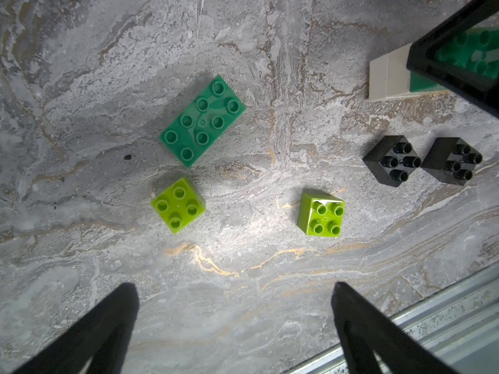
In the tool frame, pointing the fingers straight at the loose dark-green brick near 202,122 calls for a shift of 2.4cm to the left and 5.3cm up.
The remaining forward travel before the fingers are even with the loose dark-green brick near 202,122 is 9.2cm.
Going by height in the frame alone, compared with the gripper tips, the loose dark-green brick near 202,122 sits higher.
